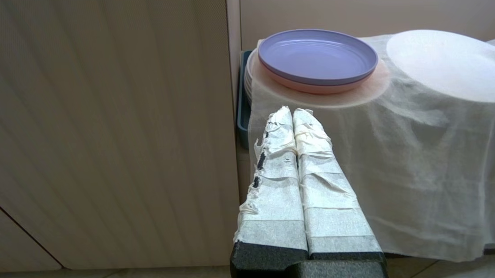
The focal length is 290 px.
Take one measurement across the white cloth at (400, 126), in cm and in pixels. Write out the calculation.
True size ≈ 42.8 cm
Edge pixels: (400, 33), (400, 253)
Apparent size = 253 − 33 = 220 px
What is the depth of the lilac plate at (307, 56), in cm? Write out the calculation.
True size ≈ 20.0 cm
Edge pixels: (258, 53), (377, 61)
Apparent size = √((377 − 258)² + (61 − 53)²) = 119 px
Distance from the camera = focal length × true size / apparent size = 290 × 20.0 / 119 = 48.7 cm
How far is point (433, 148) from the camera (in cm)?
45.5
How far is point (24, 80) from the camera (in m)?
0.334
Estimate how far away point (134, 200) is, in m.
0.495
